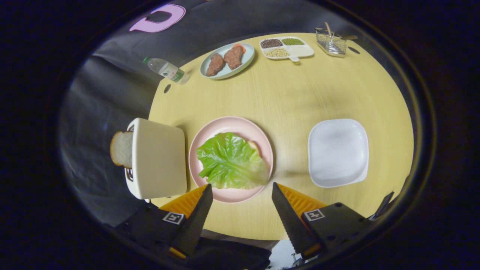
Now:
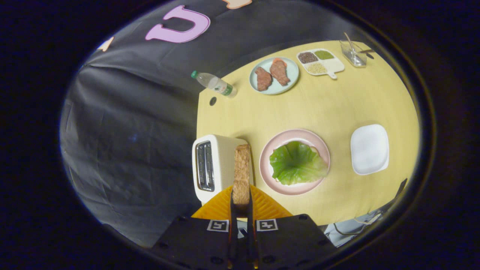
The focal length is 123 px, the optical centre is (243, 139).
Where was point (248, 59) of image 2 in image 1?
[212, 47]
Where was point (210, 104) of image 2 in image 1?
[164, 92]
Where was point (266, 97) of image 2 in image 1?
[213, 82]
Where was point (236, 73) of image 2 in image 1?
[195, 61]
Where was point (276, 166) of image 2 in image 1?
[205, 163]
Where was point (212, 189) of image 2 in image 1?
[132, 179]
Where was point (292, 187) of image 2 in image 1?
[224, 192]
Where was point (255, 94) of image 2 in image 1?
[203, 79]
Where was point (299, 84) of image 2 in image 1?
[251, 69]
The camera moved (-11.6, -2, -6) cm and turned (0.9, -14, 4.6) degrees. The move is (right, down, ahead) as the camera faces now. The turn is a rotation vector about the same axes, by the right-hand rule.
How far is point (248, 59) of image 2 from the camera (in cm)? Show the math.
In image 1: (212, 47)
Lens distortion: too large to triangulate
Depth ≈ 60.8 cm
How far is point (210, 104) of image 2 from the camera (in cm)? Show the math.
In image 1: (164, 92)
Lens distortion: too large to triangulate
Depth ≈ 65.1 cm
